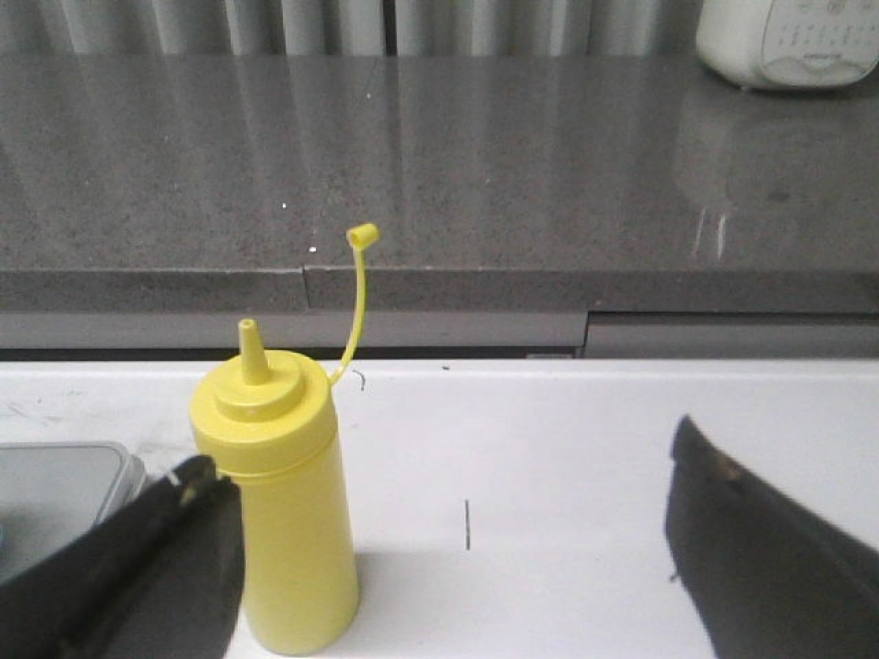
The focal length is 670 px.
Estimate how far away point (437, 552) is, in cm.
42.1
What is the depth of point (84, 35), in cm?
103.6
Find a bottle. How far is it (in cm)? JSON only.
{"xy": [261, 411], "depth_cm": 27.8}
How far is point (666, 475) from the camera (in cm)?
47.0
